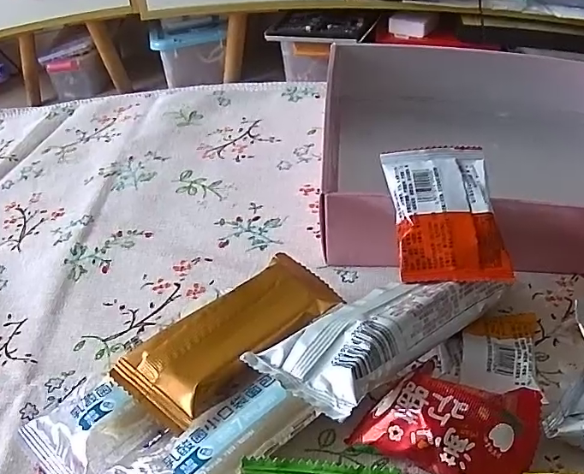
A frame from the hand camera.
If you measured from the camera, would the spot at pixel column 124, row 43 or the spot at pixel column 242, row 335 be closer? the spot at pixel column 242, row 335
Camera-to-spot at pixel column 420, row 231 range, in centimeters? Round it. ~27 centimeters
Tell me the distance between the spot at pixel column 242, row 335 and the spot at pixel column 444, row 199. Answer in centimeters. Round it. ~11 centimeters
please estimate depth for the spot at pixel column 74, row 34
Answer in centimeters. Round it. ~122 centimeters
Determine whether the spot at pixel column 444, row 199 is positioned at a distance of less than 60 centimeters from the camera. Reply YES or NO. YES
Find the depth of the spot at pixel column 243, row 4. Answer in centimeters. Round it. ~110 centimeters
